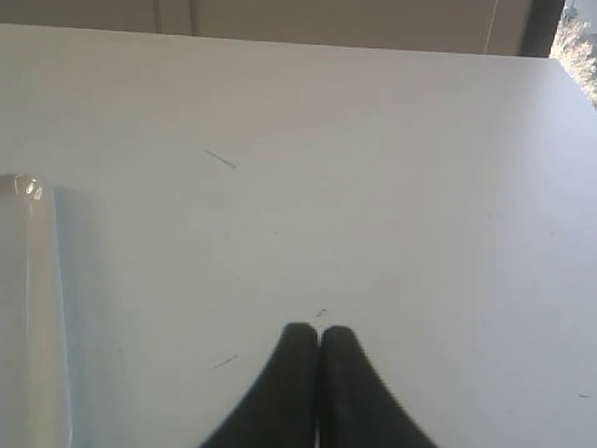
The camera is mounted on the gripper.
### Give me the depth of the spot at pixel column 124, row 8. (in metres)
0.77 metres

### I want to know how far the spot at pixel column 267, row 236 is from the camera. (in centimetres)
39 centimetres

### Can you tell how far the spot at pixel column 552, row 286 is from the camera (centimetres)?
36 centimetres

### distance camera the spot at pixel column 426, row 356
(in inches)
12 inches

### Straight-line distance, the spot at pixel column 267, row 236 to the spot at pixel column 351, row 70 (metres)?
0.27 metres

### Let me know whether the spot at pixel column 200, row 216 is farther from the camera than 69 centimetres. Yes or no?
No

